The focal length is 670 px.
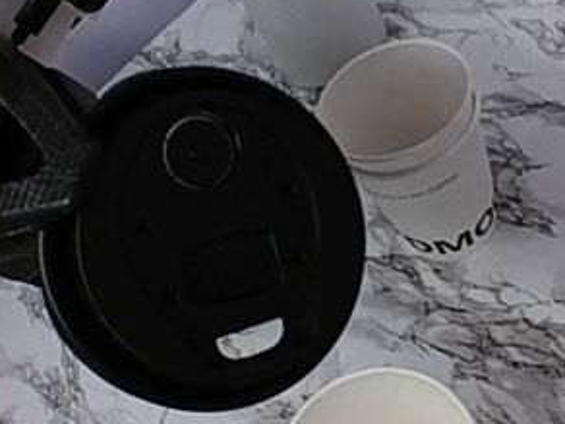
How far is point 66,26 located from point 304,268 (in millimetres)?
129

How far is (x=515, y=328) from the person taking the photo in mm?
374

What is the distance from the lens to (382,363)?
1.321 feet

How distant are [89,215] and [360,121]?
0.244 metres

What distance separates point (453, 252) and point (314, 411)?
165 mm

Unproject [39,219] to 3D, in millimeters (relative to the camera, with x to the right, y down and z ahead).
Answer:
(-58, 3, 152)

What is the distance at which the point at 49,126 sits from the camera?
6.12 inches

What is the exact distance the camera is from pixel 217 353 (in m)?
0.157

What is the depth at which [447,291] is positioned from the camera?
0.409 m

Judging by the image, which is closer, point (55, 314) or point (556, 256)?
point (55, 314)

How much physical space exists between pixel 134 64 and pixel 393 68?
46.6 centimetres

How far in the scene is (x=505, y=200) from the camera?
0.426 metres

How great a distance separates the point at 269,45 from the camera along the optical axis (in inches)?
22.36

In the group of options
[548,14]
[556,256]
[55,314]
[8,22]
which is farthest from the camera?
[548,14]

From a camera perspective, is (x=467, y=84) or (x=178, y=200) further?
(x=467, y=84)

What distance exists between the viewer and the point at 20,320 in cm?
58.9

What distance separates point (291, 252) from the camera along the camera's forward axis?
166mm

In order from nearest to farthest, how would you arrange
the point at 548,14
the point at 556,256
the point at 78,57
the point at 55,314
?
the point at 55,314, the point at 556,256, the point at 548,14, the point at 78,57

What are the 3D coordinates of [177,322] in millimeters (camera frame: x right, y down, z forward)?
(-25, 26, 154)

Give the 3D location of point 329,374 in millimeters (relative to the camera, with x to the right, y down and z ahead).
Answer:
(28, 103, 415)

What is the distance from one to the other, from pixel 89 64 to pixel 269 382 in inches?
27.23

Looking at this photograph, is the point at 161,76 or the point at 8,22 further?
the point at 8,22

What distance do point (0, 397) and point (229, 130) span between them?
48.3 centimetres
